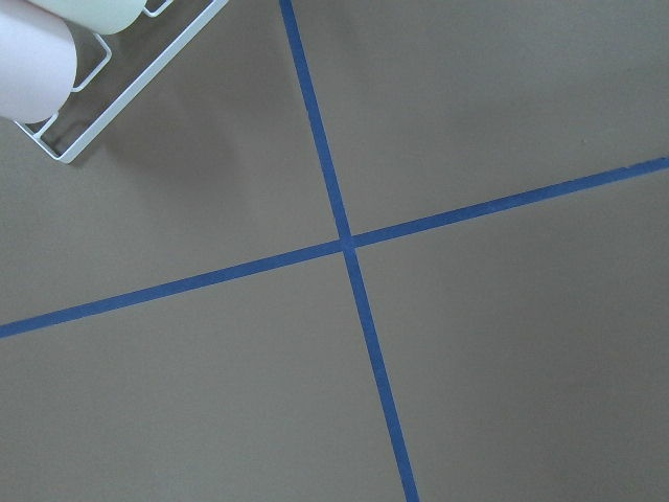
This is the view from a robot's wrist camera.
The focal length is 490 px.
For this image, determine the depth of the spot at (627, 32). 390 millimeters
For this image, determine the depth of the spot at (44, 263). 387 millimeters
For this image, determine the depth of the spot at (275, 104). 391 millimeters
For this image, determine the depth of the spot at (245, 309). 384 millimeters
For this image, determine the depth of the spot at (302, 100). 391 millimeters
